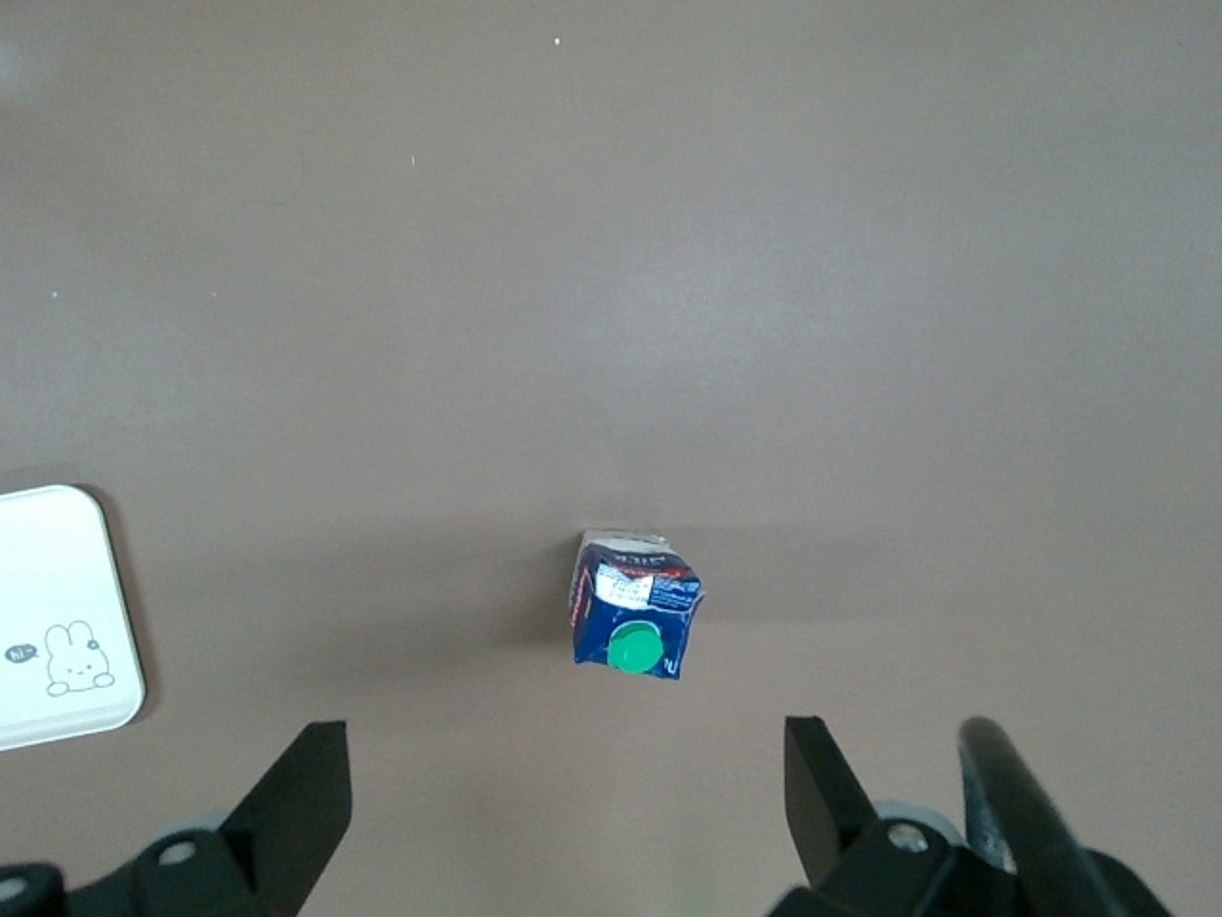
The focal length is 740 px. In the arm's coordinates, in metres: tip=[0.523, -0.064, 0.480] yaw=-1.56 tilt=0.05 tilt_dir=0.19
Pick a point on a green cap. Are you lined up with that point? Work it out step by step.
Green cap: at (636, 648)
Going straight down, the gripper lands at: (603, 491)
Gap right in the picture ≈ 0.022 m
Gap up in the picture ≈ -0.074 m
Picture right, in the arm's axes = (cos(yaw), sin(yaw)) = (cos(-1.56), sin(-1.56)) = (0.011, -1.000)
Picture up, in the arm's axes = (-sin(yaw), cos(yaw)) = (1.000, 0.011)
Move = gap right × picture right + gap up × picture up = 0.022 × (0.011, -1.000) + (-0.074) × (1.000, 0.011) = (-0.074, -0.023) m
New position = tip + move = (0.523, -0.064) + (-0.074, -0.023) = (0.449, -0.087) m
Distance to move = √((-0.074)² + (-0.023)²) = 0.077 m
Lined up (within 0.02 m)? 0.077 ≥ 0.02, so no
